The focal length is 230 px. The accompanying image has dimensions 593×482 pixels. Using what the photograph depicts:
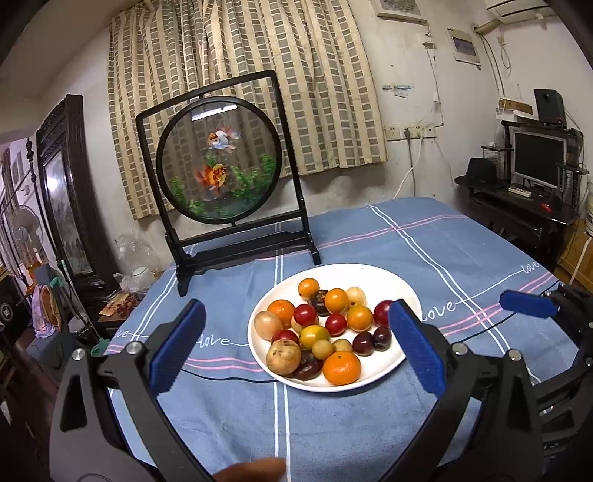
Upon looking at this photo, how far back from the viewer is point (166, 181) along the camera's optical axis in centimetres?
46.7

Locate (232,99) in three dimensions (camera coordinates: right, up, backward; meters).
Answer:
(-0.140, 0.297, -0.420)

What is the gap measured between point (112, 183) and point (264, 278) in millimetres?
1291

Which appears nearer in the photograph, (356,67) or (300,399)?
(300,399)

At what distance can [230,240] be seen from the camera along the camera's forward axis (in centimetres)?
71.8

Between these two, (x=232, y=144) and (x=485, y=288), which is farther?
(x=232, y=144)

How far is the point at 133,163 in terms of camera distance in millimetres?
985

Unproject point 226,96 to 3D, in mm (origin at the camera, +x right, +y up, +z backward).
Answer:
(-152, 302, -416)

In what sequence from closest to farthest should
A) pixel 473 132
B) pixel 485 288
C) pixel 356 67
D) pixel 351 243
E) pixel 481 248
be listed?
pixel 485 288
pixel 481 248
pixel 351 243
pixel 356 67
pixel 473 132

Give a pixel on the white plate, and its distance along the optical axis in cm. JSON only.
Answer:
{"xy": [393, 276], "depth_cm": 35.3}

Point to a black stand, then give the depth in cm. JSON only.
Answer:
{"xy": [218, 159], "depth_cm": 47.1}

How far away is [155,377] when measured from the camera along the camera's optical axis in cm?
5.7

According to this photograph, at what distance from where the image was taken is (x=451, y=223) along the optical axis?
48.8 centimetres

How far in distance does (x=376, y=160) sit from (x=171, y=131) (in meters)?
0.882

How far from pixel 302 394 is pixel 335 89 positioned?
1.057 metres

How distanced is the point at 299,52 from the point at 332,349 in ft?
3.752

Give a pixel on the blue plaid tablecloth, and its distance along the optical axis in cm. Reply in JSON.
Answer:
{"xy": [230, 408], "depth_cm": 21.8}

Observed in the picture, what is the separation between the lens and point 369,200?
3.918 ft

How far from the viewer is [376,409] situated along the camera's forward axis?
0.615 ft

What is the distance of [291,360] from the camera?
0.228 metres
